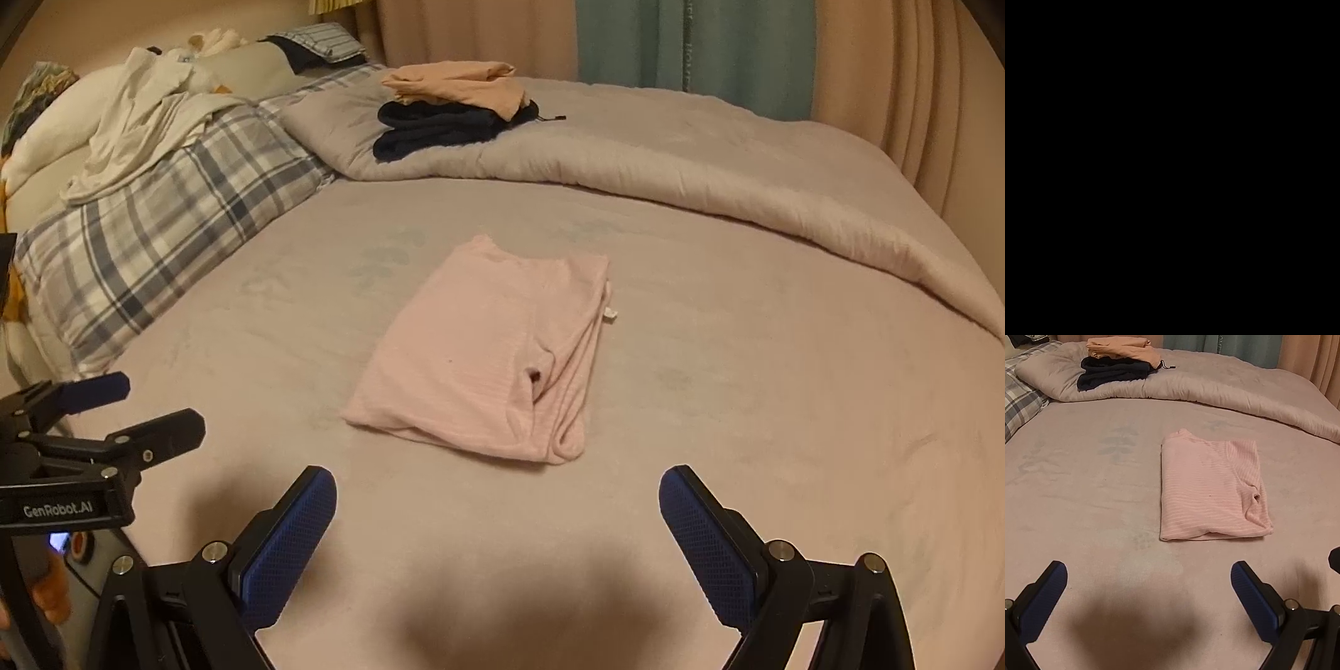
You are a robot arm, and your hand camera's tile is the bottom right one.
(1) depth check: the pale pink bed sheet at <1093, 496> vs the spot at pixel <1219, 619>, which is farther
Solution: The pale pink bed sheet at <1093, 496> is the more distant one.
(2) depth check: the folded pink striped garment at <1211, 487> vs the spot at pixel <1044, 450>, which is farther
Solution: The spot at pixel <1044, 450> is the more distant one.
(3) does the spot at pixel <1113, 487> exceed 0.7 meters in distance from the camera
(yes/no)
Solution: no
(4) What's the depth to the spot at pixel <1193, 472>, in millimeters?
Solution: Approximately 367 millimeters.
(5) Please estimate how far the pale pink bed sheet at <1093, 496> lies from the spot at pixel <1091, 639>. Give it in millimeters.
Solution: 242 millimeters
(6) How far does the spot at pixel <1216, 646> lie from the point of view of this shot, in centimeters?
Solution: Estimated at 19.1 centimeters.
